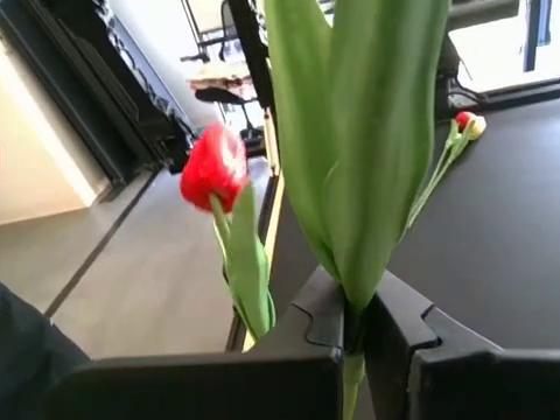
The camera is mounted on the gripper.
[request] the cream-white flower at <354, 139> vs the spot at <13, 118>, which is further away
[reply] the spot at <13, 118>
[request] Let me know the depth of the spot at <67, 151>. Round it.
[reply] 3.2 m
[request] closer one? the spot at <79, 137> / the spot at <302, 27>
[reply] the spot at <302, 27>
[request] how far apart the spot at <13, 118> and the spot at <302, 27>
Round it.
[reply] 3.4 m
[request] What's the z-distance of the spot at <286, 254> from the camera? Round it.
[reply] 0.6 m
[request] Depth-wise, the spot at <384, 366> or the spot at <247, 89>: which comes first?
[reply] the spot at <384, 366>
